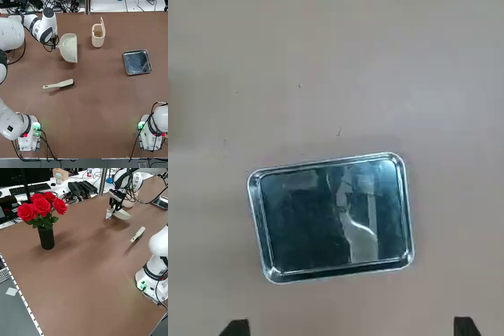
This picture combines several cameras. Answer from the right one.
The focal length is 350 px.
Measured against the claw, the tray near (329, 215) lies left.
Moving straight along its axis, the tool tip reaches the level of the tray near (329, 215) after 44 centimeters.
